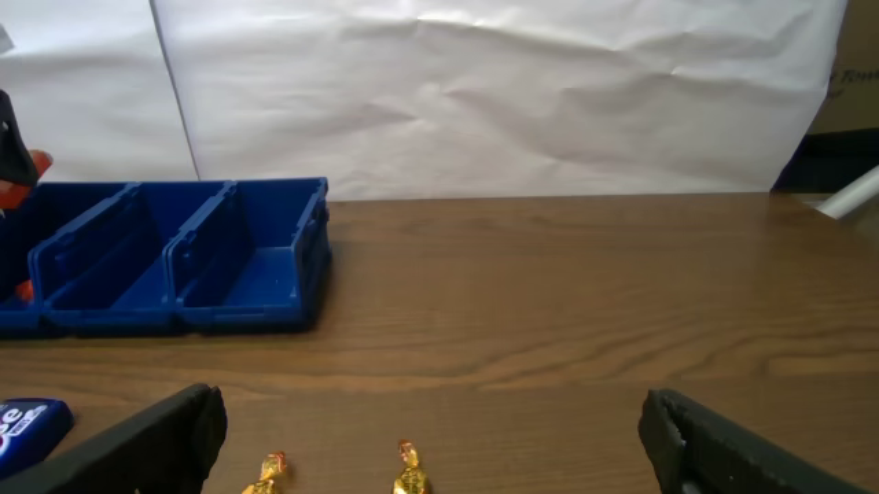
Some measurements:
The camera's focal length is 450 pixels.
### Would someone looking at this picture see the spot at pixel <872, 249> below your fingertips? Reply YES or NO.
NO

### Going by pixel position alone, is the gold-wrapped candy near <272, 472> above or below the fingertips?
below

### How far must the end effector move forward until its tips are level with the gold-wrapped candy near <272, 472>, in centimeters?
9.2 centimeters

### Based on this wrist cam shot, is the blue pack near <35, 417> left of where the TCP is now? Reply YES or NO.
YES

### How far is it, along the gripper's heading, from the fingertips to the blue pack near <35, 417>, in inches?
4.5 inches

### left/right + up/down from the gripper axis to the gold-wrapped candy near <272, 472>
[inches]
3.8 inches to the left, 6.4 inches down

